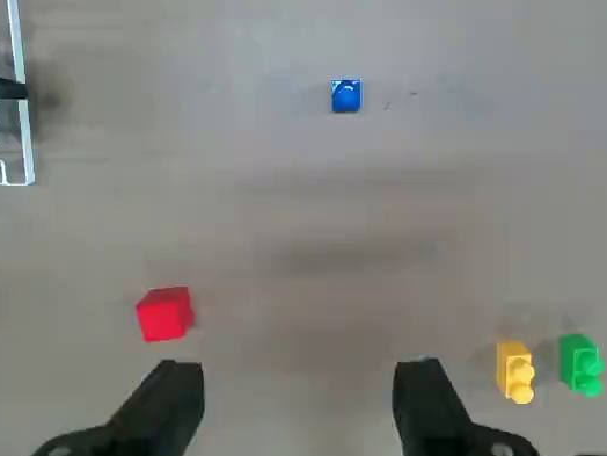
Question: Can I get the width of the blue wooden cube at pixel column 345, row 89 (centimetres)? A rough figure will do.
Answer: Somewhere near 3 cm.

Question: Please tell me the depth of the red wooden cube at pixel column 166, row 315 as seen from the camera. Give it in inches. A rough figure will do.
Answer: About 21 in.

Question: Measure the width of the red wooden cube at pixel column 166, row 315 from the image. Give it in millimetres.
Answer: Probably around 64 mm.

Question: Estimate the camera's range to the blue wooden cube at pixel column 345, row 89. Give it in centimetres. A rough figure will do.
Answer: Roughly 48 cm from the viewpoint.

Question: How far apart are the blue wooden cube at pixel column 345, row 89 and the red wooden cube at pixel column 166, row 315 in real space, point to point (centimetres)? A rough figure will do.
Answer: Around 33 cm.

